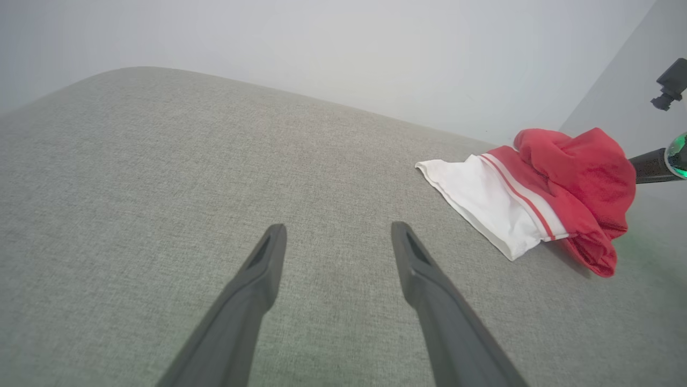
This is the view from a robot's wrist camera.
How far is the surface at (449, 148) from me, looking through this camera (metres)?
=> 0.354 metres.
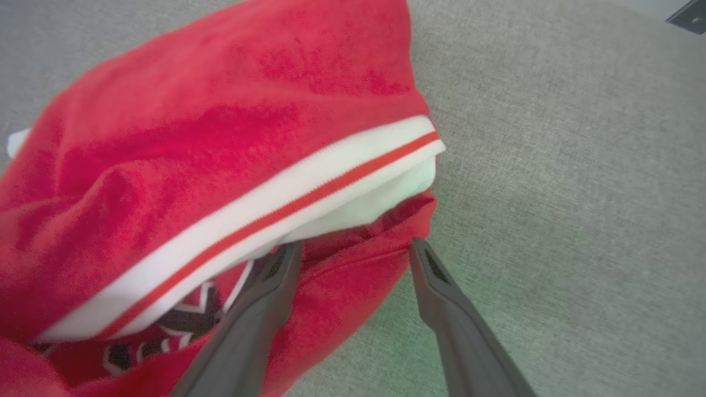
How far is the surface at (627, 119) from me, looking through this camera (metres)?
=> 0.157 metres.
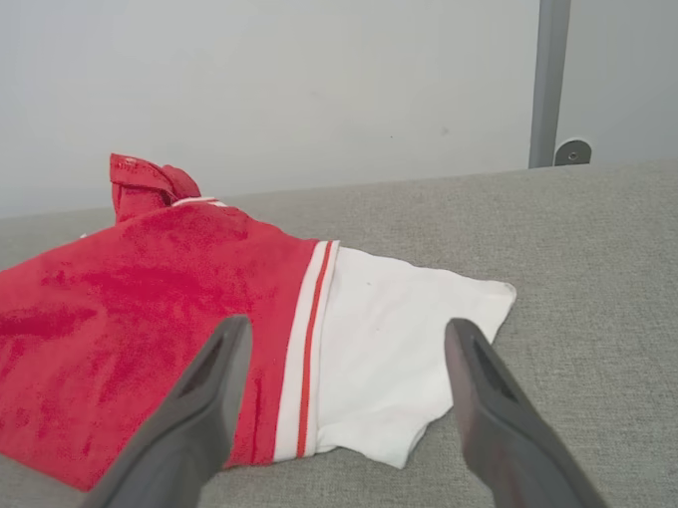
How far is the surface at (425, 463) from me, looking through this camera (metres)?
=> 0.224 metres.
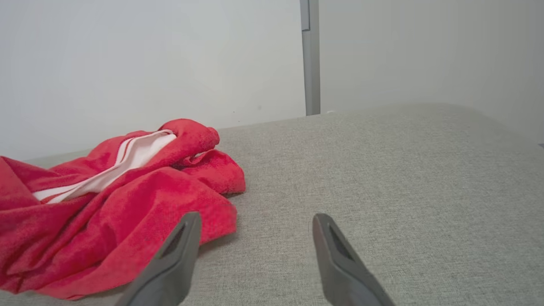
How far is the surface at (470, 198) from me, looking through this camera (metres)?
=> 0.241 metres.
